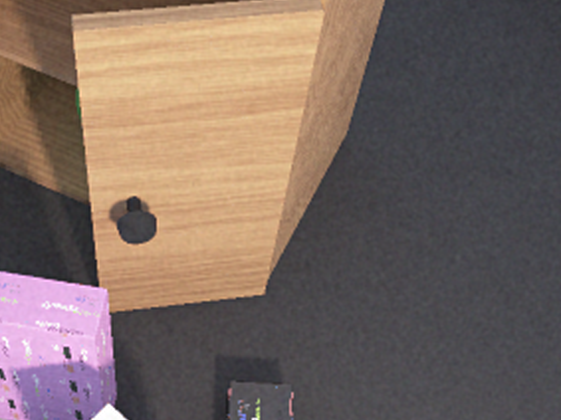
Prompt: How far is pixel (167, 236) from where the picture was taken? Tell me briefly.
Response: The camera is 0.641m from pixel (167, 236).

Prompt: What distance separates pixel (50, 135) from the camera? Tell me briefly.
Response: Pixel (50, 135) sits about 0.809m away.

Prompt: Let me know the depth of pixel (207, 28). Tell me briefly.
Response: About 0.489m.

